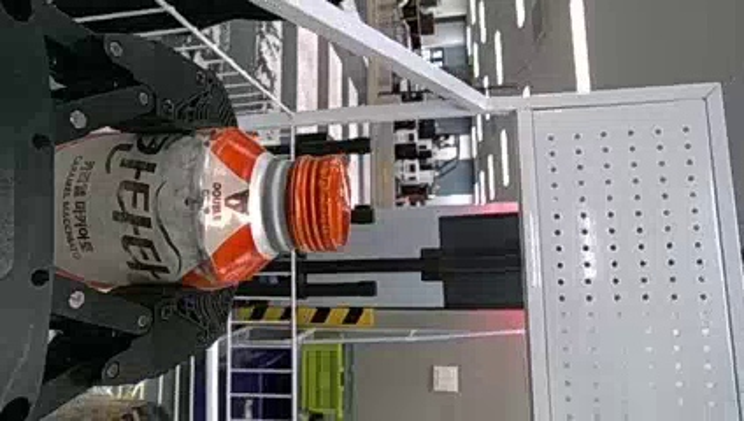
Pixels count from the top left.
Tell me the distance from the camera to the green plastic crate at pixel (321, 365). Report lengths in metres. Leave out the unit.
1.704
